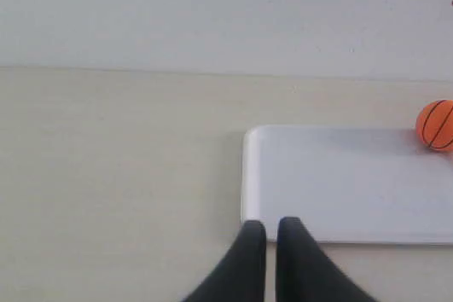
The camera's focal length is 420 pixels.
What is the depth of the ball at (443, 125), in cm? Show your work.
Physical size ≈ 6.0 cm
Endpoints: (443, 100), (443, 152)
Apparent size = 152 − 100 = 52 px
Distance from the camera = focal length × physical size ÷ apparent size = 420 × 6.0 ÷ 52 = 48.5 cm
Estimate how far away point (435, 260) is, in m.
0.36
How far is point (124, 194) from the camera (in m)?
0.42
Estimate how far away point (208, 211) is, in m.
0.40
